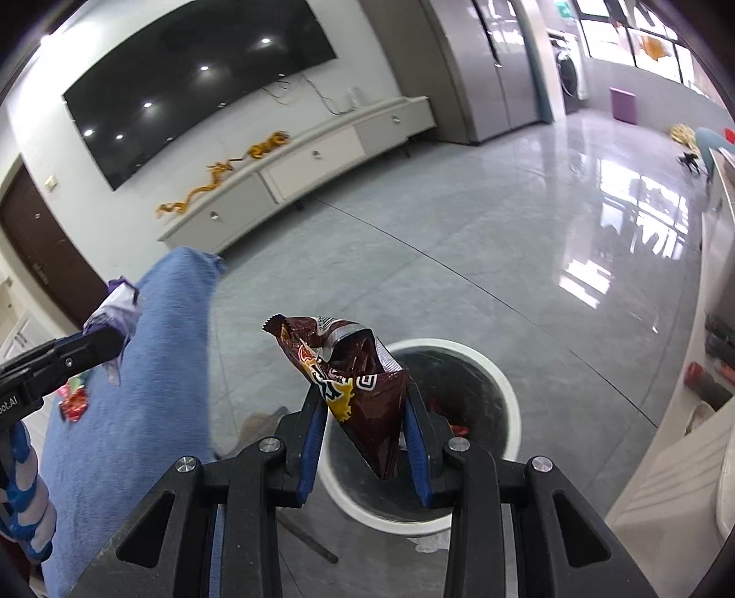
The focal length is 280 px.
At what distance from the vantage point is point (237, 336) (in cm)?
99.3

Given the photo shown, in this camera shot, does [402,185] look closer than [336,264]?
No

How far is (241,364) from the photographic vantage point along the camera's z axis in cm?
88.9

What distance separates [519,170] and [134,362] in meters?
1.587

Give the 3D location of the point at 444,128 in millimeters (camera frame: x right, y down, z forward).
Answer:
(546, -1285, 1512)

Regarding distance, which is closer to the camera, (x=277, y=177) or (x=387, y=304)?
(x=387, y=304)

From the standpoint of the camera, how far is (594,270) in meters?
0.627

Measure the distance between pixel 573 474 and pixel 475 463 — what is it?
54.4 centimetres

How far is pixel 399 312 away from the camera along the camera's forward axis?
31.23 inches

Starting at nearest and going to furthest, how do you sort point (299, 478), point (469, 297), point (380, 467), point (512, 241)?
point (299, 478)
point (380, 467)
point (469, 297)
point (512, 241)

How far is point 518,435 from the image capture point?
0.254m

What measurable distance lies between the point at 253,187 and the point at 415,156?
1039mm

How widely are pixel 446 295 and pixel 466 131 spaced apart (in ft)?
4.392

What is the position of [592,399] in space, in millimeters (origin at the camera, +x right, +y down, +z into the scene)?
(494, 169, 442)

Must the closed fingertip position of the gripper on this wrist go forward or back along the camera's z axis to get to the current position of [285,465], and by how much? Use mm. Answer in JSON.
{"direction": "back", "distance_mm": 56}

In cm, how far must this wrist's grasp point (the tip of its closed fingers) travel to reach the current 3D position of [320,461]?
23.2

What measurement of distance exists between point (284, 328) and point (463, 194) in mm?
1229

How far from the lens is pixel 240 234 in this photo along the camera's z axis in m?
1.393

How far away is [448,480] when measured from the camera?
0.225 feet

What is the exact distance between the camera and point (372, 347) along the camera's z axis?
12.8 cm

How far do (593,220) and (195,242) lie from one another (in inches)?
72.16

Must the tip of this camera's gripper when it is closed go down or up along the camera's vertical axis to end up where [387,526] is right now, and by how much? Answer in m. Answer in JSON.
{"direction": "down", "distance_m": 0.172}

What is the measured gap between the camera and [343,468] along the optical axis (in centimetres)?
33.0

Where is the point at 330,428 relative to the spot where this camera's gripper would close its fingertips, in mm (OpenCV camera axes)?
(-44, 107, 226)

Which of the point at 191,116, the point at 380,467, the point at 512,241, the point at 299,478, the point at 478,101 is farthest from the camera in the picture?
the point at 478,101

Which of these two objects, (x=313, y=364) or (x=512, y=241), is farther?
(x=512, y=241)

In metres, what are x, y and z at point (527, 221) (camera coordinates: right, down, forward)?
(0.600, -0.363, 0.861)
